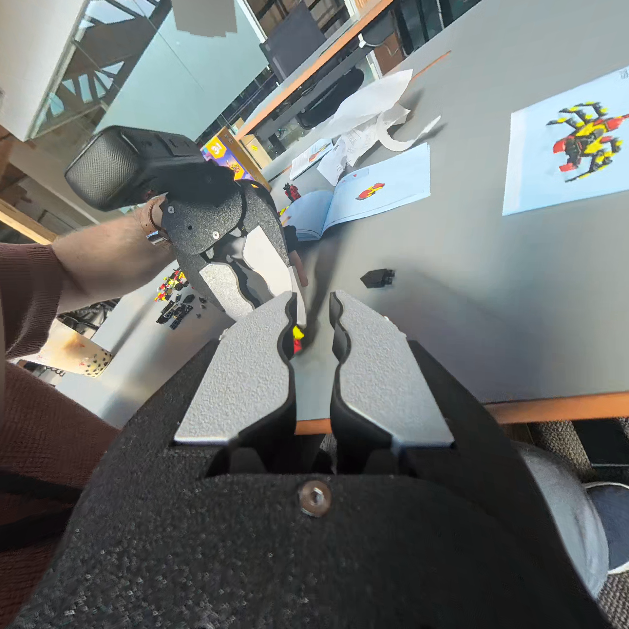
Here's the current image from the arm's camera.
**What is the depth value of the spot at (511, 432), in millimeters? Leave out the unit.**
610

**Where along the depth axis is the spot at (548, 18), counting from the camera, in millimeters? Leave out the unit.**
315

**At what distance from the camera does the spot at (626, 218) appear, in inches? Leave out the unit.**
5.6

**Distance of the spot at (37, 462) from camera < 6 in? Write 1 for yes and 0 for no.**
0

